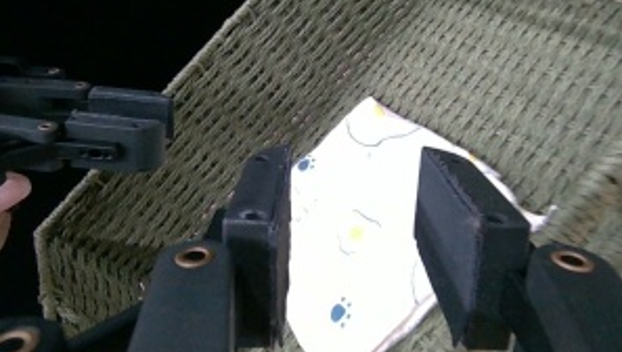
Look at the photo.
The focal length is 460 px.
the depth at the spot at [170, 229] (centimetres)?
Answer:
36.6 centimetres
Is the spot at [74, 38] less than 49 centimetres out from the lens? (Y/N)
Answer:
N
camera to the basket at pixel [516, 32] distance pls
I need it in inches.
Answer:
12.5 inches
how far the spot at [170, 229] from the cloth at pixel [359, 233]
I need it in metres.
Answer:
0.161 metres
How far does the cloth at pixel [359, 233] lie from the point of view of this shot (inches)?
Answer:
11.5 inches
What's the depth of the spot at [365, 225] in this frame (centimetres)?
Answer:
29.2 centimetres
